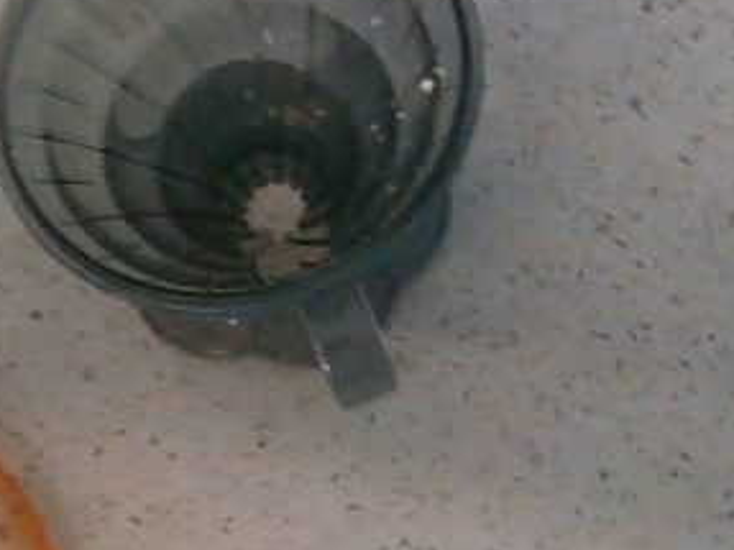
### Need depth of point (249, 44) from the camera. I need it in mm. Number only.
259

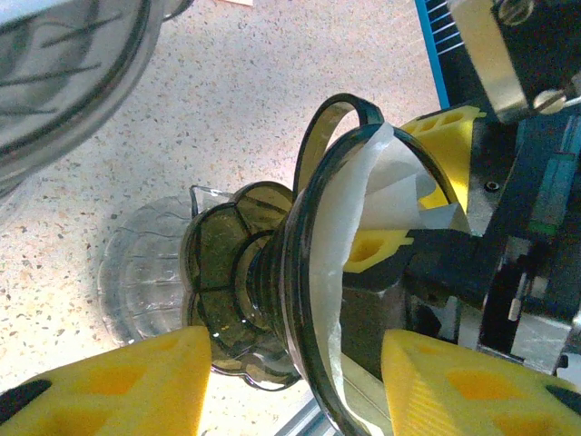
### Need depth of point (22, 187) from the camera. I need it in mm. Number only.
188

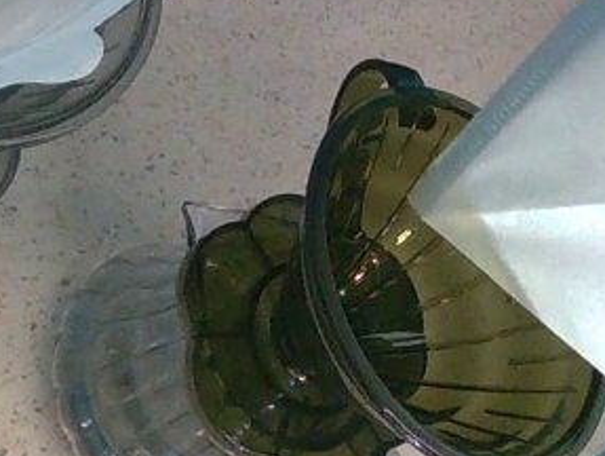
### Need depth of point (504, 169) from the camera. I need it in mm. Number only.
198

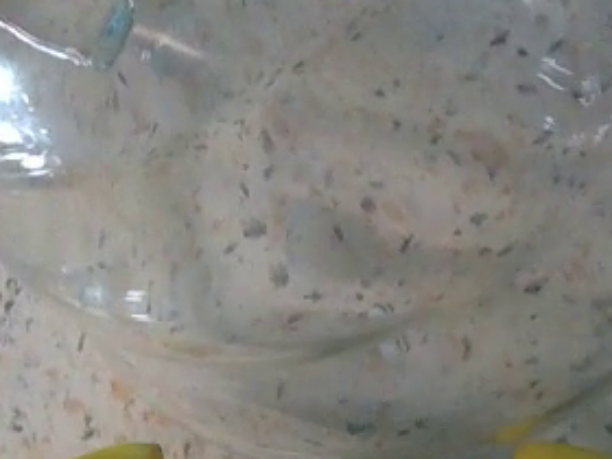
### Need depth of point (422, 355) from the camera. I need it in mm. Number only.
116

